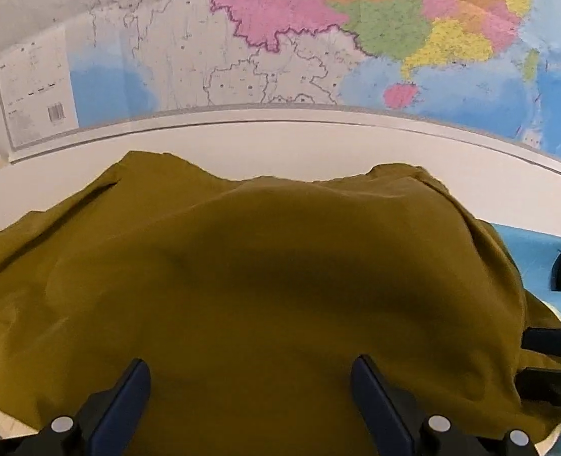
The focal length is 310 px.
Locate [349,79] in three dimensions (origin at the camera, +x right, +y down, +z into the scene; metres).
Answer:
(0.069, -0.144, 0.272)

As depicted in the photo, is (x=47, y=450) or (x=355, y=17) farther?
(x=355, y=17)

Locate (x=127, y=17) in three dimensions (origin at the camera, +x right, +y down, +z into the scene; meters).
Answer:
(-0.146, -0.226, 0.238)

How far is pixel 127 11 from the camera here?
0.235 meters

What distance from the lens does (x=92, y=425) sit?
0.196ft

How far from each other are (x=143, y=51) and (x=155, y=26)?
3.0cm

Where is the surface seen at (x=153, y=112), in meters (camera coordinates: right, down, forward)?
(-0.129, -0.126, 0.293)

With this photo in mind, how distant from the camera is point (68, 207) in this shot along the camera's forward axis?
0.811ft

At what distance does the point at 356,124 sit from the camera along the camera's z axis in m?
0.295

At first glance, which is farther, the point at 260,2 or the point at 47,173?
the point at 47,173

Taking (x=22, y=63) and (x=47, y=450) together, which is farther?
(x=22, y=63)

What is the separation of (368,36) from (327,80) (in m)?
0.064

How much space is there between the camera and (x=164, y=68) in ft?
0.884

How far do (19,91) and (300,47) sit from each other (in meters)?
0.347

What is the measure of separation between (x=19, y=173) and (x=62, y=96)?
146mm

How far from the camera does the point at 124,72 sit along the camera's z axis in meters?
0.270

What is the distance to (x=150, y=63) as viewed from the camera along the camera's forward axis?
0.266m

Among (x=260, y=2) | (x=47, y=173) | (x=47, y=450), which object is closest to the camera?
(x=47, y=450)

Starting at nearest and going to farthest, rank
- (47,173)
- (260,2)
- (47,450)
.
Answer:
(47,450)
(260,2)
(47,173)

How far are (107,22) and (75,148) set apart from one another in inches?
6.25

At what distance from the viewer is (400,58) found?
25.6 centimetres

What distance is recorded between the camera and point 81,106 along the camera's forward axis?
0.285 m

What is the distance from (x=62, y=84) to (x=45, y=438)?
1.215 ft
